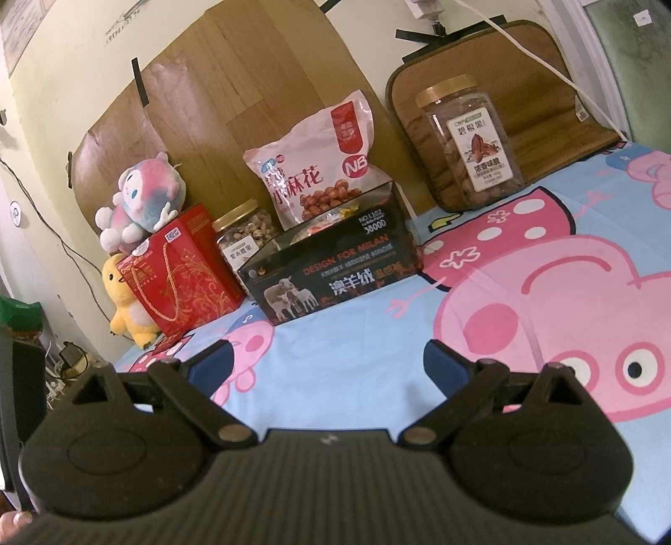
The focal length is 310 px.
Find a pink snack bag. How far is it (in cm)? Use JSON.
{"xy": [318, 164], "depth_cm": 47.6}
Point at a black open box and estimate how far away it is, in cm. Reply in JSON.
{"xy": [331, 276], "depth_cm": 33.8}
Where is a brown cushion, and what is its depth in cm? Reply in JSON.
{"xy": [536, 84], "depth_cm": 39.0}
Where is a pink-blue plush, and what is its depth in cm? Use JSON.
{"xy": [142, 201], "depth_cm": 48.3}
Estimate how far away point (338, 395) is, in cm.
22.0
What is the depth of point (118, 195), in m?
0.537
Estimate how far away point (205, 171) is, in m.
0.568
